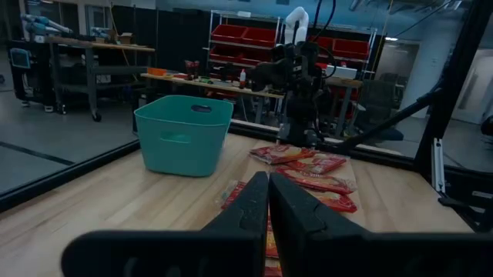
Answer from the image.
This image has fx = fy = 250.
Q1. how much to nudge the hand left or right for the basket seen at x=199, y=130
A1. left by 0.106 m

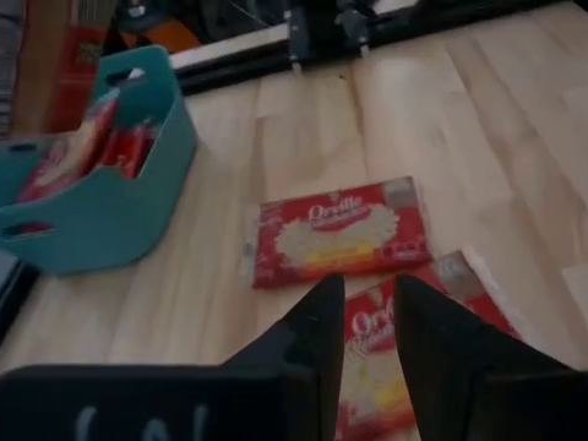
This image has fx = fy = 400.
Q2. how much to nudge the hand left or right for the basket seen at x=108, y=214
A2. left by 0.226 m

